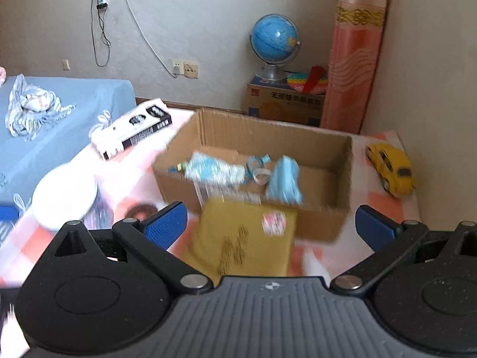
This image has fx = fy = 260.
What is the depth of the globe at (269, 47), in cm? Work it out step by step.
Physical span ≈ 19.8 cm
Endpoints: (253, 51), (300, 41)
Span in pixels = √((300 - 253)² + (51 - 41)²) = 48 px
Distance from the camera = focal length · physical span / span in pixels = 260 · 19.8 / 48 = 107.2 cm
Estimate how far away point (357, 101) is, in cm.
85.1
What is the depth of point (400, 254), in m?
0.064
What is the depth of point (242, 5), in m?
1.118
